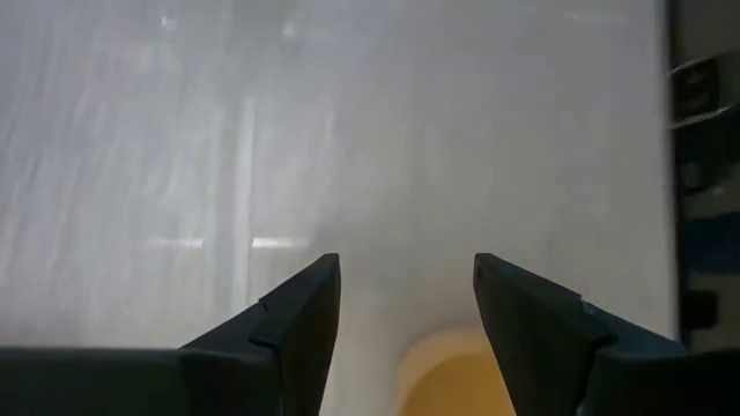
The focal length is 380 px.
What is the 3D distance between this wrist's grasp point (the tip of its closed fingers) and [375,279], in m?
0.147

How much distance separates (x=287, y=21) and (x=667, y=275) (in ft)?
1.095

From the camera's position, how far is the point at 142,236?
24.0cm

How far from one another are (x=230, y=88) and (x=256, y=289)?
0.447 ft

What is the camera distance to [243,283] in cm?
24.4

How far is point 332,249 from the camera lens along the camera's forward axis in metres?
0.252

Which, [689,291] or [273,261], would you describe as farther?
[689,291]

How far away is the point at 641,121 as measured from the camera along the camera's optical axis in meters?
0.284

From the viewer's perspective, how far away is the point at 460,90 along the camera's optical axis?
27.1 cm

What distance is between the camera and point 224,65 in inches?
9.98

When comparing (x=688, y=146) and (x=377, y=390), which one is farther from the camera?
(x=688, y=146)

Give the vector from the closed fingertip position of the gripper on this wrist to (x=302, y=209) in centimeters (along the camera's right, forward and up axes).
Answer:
(-5.8, 14.2, 2.1)

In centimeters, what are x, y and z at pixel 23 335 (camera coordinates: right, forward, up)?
(-21.5, 22.8, -7.6)

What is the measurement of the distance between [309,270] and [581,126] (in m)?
0.265

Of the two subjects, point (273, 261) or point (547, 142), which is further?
point (547, 142)

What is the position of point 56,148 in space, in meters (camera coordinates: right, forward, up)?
(-0.204, 0.238, 0.041)

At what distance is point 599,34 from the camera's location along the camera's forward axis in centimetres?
28.7

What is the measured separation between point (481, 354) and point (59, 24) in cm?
35.7

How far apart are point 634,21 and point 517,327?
1.062 ft

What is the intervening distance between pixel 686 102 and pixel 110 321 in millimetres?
423

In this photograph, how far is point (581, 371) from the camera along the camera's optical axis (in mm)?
60

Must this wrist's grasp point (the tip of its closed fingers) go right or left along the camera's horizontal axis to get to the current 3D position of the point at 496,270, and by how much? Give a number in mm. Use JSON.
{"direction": "right", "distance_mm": 20}

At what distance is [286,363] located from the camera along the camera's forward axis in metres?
0.062

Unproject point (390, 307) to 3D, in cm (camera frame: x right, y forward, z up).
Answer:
(1.2, 25.4, -6.5)

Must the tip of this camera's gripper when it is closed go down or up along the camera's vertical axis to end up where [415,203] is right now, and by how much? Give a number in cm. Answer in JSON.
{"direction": "up", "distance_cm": 2.5}
